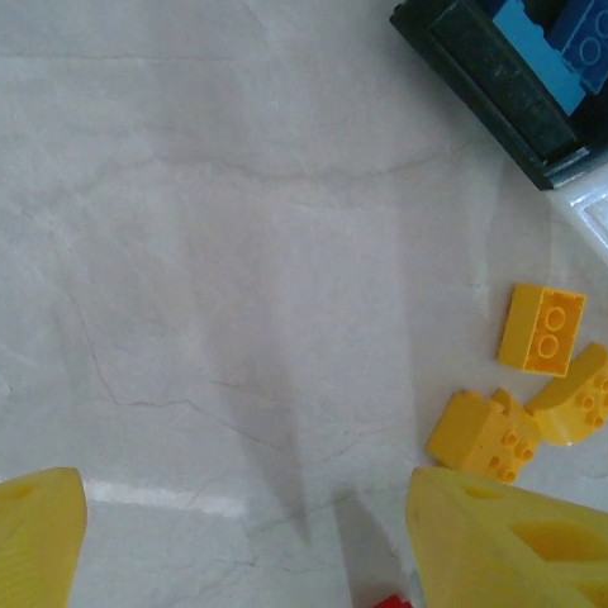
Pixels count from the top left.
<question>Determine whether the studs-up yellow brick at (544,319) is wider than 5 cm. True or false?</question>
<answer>False.</answer>
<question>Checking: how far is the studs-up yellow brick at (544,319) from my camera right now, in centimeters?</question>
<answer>27.3 cm.</answer>
